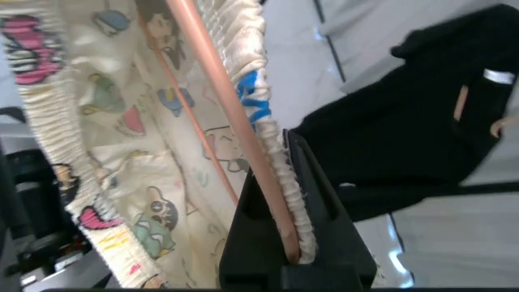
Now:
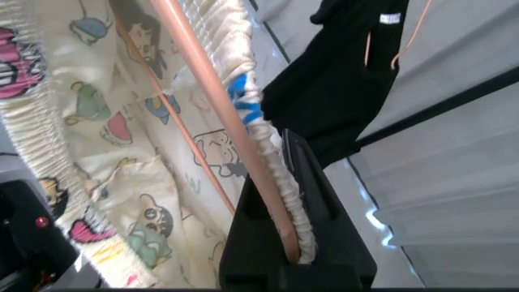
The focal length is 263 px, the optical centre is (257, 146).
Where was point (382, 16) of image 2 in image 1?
[486, 71]
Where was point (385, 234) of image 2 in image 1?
[406, 279]
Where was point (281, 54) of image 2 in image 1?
[338, 72]
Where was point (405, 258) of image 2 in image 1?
out of view
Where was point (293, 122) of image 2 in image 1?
[353, 156]
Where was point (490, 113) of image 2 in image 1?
out of view
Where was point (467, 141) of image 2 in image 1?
out of view
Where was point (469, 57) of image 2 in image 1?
out of view
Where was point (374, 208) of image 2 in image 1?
[399, 250]
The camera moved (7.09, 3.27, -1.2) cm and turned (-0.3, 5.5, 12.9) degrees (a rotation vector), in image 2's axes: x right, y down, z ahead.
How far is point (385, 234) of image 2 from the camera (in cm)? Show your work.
Same point in image 1: (406, 279)
Lens distortion: small
With the camera's turn undone = (406, 279) rotated by (0.3, -5.5, -12.9) degrees = (398, 239)
Parallax in x = 398 - 385 = 13 px
Pixels from centre = 398 - 257 = 141 px
Depth = (focal length * move right - pixels from centre * move ahead) / parallax = (263 * 7.09 - 141 * (-1.2)) / 13 = (1864.67 - (-169.2)) / 13 = 2033.87 / 13 = 156.5 cm
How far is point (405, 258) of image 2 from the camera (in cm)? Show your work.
Same point in image 1: out of view, so can't triangulate
Depth by eye ≈ 156.0 cm
